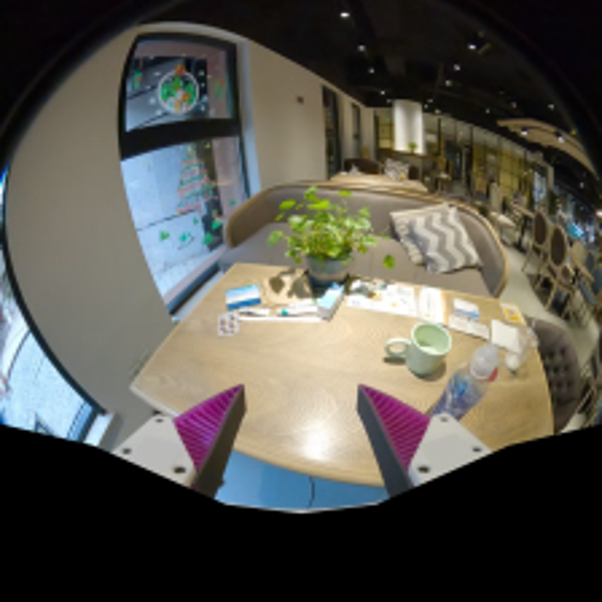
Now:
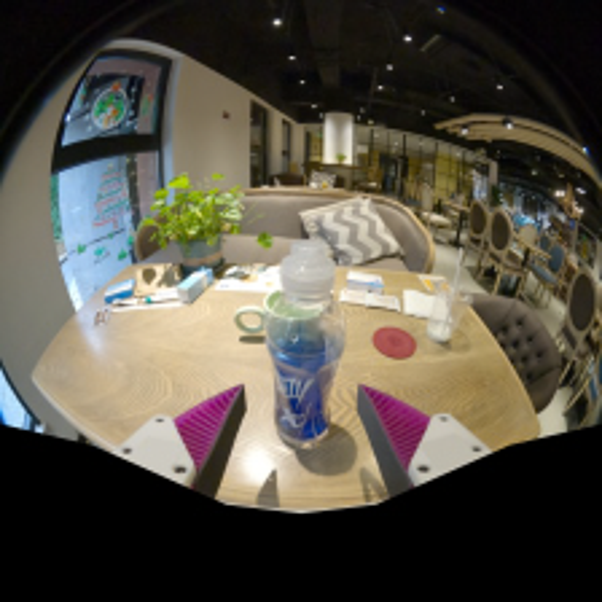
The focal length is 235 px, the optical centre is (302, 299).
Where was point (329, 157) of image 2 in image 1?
[400, 144]
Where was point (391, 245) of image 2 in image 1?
[472, 257]
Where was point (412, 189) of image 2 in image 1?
[477, 182]
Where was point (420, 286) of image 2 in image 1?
[501, 315]
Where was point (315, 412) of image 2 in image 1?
hidden
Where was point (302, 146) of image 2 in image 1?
[372, 130]
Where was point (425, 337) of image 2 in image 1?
[503, 365]
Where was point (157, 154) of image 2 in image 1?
[237, 139]
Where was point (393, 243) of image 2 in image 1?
[474, 254]
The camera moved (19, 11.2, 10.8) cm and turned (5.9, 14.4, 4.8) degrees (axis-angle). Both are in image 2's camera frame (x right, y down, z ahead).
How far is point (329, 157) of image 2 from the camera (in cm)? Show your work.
Same point in image 1: (400, 144)
Lens distortion: too large to triangulate
Depth ≈ 452.6 cm
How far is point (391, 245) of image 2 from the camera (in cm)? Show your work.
Same point in image 1: (472, 257)
Lens distortion: too large to triangulate
Depth ≈ 129.2 cm
